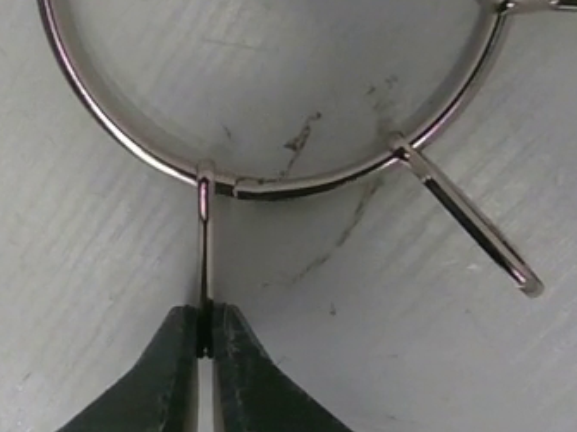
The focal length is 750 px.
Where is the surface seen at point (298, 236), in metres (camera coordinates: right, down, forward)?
(0.002, 0.004, 0.147)

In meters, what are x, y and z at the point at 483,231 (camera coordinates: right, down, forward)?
(0.037, 0.003, 0.146)

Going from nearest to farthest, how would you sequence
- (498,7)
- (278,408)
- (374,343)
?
1. (278,408)
2. (498,7)
3. (374,343)

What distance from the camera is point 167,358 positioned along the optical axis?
0.357ft

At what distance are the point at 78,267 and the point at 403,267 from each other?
66mm

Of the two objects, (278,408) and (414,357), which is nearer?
(278,408)

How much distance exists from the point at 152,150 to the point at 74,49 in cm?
2.4

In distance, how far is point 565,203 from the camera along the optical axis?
14.5 cm

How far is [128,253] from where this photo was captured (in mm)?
149

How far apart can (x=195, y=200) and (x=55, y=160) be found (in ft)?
0.09

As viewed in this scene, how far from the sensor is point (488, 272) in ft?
0.49

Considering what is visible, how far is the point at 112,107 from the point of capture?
0.14 m

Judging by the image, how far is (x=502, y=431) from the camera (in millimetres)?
159

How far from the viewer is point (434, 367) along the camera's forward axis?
15.5cm

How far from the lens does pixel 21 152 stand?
0.14 m

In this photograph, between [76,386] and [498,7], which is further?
[76,386]

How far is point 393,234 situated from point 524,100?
0.03 m

